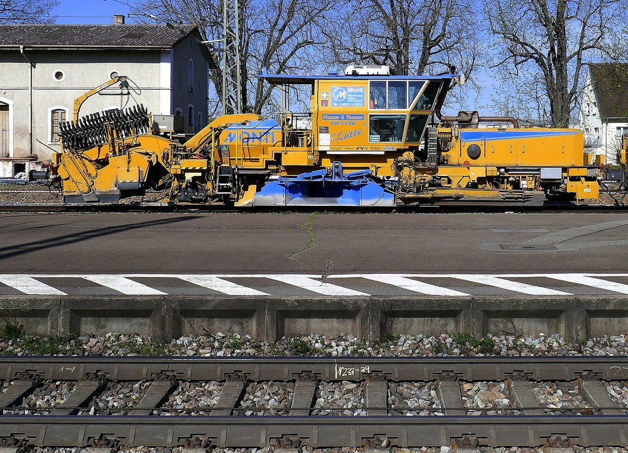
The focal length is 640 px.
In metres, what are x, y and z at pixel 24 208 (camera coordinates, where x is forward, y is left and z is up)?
(16.56, 7.51, 0.46)

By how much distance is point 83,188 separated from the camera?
1759 centimetres

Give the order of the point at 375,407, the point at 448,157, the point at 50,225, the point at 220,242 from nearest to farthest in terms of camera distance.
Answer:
1. the point at 375,407
2. the point at 220,242
3. the point at 50,225
4. the point at 448,157

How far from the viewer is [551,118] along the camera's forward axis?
121 feet

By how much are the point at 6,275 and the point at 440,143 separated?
11.9 m

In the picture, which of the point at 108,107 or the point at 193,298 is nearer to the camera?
the point at 193,298

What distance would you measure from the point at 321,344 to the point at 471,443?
2430 millimetres

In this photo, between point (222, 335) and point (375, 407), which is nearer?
point (375, 407)

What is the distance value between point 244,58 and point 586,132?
38156 millimetres

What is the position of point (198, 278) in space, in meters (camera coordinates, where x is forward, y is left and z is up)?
(8.16, 1.48, -0.66)

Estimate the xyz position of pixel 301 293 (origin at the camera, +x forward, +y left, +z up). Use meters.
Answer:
(7.26, 0.15, -0.76)

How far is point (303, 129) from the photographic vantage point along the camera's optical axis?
57.2 ft

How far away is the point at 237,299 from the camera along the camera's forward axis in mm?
6941

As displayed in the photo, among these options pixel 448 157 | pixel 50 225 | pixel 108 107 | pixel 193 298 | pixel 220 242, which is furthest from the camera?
pixel 108 107

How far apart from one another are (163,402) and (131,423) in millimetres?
805

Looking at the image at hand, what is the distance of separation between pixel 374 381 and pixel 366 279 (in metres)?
2.24

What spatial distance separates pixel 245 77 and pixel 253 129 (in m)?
28.3

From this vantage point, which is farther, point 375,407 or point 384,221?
point 384,221

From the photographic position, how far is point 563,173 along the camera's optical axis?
17234 millimetres

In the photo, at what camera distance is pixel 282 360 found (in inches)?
241

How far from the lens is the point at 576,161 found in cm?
1725

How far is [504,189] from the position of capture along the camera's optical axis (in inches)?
653

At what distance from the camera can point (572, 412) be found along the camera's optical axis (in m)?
5.29
